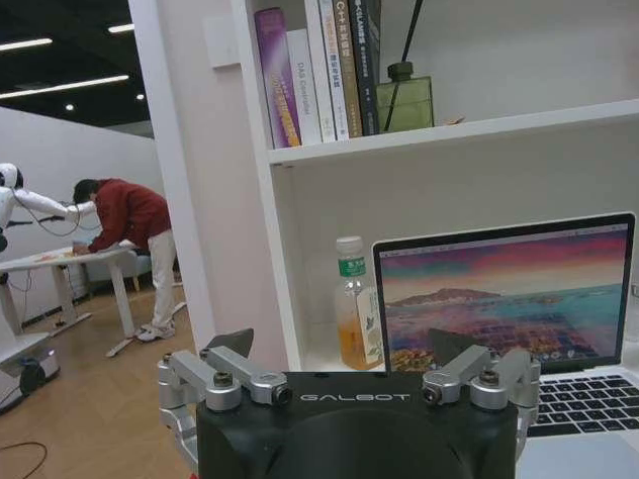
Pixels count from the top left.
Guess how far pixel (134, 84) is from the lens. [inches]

Approx. 239.4 in

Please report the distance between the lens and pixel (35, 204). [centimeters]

Approx. 255.1 cm

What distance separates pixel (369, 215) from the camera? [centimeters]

Approx. 79.4 cm

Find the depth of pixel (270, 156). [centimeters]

Approx. 55.1 cm

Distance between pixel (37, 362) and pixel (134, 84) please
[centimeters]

Approx. 490.6 cm

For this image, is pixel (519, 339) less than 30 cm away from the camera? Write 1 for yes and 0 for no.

0

